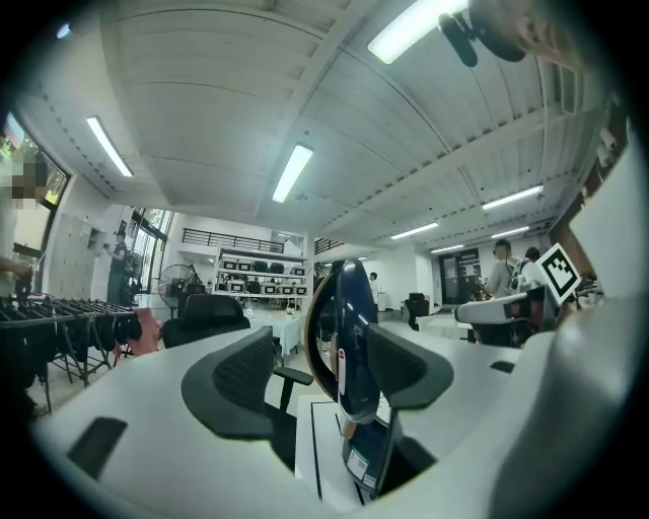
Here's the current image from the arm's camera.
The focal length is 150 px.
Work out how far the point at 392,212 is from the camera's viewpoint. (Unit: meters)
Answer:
Approx. 3.23 m
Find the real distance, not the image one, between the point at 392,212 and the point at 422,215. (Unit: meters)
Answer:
Approx. 0.79 m
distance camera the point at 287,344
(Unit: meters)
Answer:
Approx. 1.96 m
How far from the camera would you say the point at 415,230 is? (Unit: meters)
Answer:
Approx. 3.21 m
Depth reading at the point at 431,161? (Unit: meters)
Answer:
Approx. 1.70 m
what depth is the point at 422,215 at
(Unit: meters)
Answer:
Approx. 3.23 m
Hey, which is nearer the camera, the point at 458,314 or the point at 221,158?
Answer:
The point at 458,314
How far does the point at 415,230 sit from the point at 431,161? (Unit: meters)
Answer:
Approx. 1.79 m
